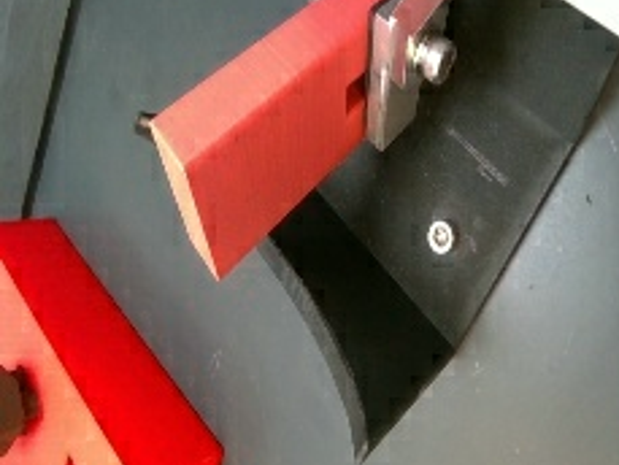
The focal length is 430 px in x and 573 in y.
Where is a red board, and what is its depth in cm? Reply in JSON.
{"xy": [250, 141], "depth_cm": 10.8}
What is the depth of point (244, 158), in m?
0.109
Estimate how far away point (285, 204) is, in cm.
12.8
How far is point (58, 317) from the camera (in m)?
0.271
